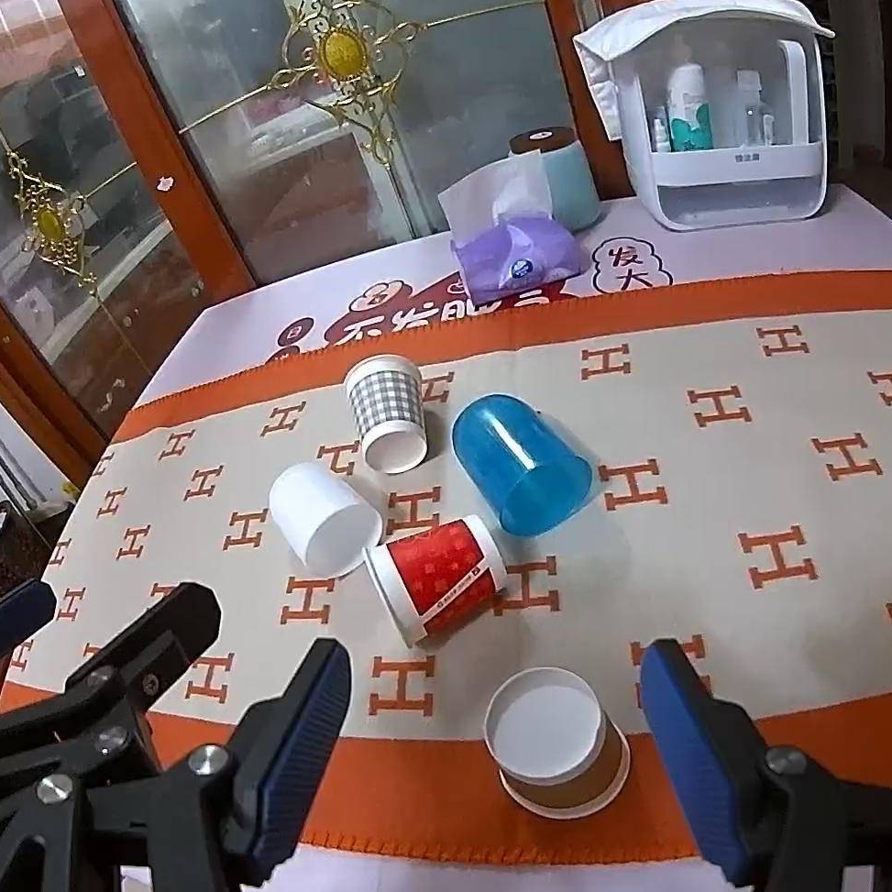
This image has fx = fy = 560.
**Scanning the picture right to left like Arabic text, which would you reach first, the blue plastic cup at pixel column 516, row 459 or the white cup at pixel column 322, row 517?**
the blue plastic cup

**Moving the white cup at pixel column 322, row 517 only sideways to close the gap with the blue plastic cup at pixel column 516, row 459, does it go right or left?**
right

